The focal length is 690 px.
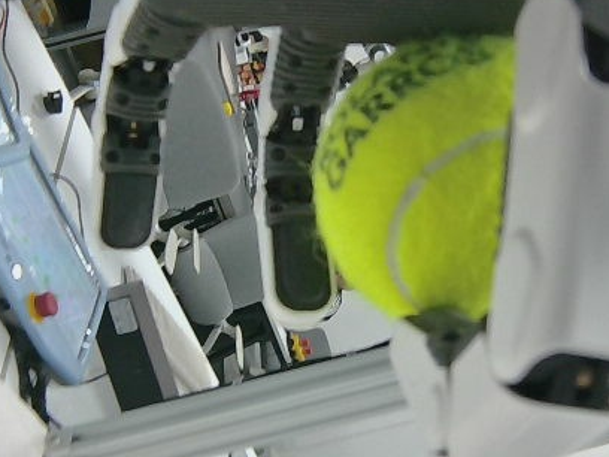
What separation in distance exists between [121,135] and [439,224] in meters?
0.115

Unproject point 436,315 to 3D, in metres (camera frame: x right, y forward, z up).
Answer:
(0.021, 0.107, -0.014)

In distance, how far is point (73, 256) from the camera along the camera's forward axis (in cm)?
84.6

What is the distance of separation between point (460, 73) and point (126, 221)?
0.123 m

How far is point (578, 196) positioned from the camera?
0.069 metres

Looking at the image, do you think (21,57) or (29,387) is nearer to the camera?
(29,387)

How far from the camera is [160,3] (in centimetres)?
9.5

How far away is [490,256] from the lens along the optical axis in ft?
0.341

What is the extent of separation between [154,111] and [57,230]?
67.5 centimetres

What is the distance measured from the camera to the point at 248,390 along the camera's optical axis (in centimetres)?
60.5

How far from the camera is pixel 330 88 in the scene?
18.5cm

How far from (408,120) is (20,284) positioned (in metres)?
0.679

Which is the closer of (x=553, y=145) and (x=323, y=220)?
(x=553, y=145)

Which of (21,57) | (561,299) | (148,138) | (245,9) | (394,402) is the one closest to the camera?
(561,299)

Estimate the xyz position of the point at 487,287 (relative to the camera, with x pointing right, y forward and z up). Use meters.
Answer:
(0.028, 0.105, -0.009)

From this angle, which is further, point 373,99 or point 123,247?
point 123,247

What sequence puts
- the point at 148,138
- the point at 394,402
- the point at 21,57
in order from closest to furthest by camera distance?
1. the point at 148,138
2. the point at 394,402
3. the point at 21,57

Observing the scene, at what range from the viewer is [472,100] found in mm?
100

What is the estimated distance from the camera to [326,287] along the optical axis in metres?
0.200

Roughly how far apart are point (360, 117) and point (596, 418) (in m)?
0.054

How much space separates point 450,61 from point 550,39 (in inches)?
1.18

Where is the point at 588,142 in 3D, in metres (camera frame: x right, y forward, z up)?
(0.029, 0.068, 0.009)

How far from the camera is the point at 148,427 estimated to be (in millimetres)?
601
